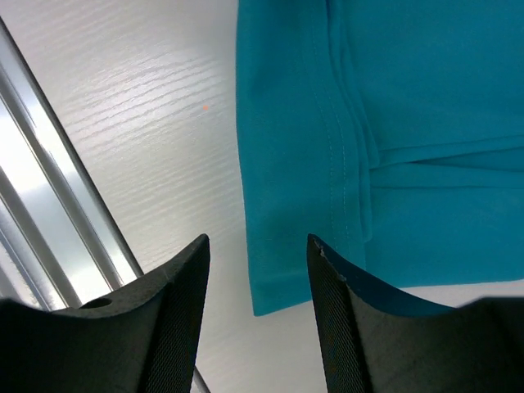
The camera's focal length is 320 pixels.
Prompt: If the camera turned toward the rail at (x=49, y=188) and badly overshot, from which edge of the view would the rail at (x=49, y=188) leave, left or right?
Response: right

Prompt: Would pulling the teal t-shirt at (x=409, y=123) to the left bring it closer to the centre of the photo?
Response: yes

